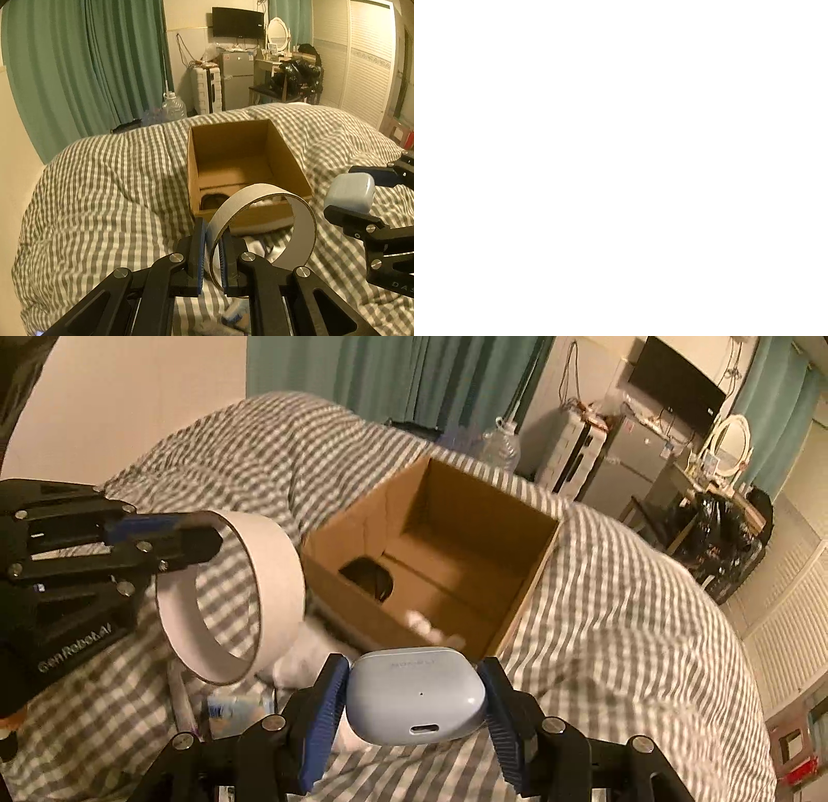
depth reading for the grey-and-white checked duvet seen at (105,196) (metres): 0.35
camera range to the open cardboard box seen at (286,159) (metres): 0.32
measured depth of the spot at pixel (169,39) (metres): 1.74
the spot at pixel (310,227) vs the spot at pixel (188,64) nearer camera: spot at pixel (310,227)
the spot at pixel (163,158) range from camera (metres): 0.48
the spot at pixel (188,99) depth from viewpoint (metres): 2.29
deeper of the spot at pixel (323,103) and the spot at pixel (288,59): spot at pixel (323,103)
